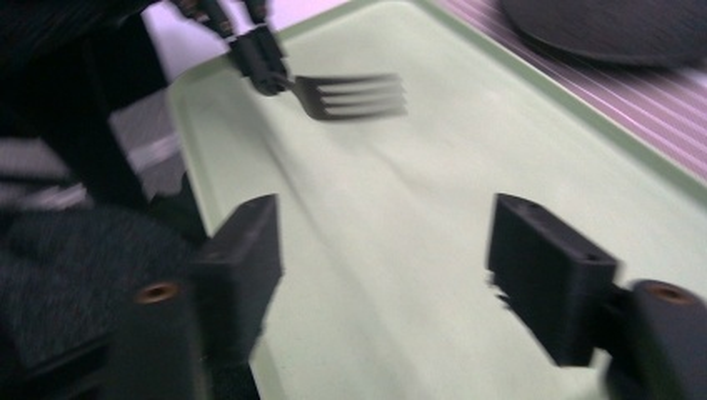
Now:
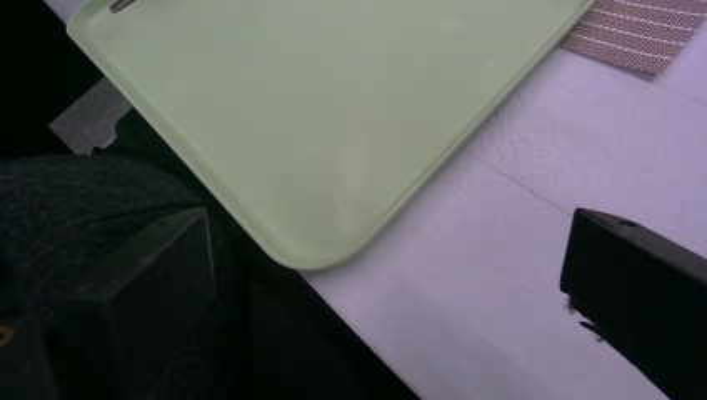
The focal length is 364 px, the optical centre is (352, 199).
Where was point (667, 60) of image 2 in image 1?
out of view
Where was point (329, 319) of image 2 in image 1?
out of view
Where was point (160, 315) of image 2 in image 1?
on the gripper
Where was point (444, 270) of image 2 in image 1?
out of view
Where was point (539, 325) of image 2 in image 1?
out of view
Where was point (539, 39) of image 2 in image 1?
hidden
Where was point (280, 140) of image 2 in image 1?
[343, 321]
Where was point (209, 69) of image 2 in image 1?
[289, 190]
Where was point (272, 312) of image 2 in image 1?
out of view
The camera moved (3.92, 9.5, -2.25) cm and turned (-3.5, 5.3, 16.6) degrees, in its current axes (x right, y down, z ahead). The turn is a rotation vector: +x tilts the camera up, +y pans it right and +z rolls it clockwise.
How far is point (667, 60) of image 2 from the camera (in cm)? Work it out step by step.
Same point in image 1: out of view, so can't triangulate
Estimated depth ≈ 19.6 cm
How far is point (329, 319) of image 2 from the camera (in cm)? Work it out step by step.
Same point in image 1: out of view, so can't triangulate
Estimated depth ≈ 18.4 cm
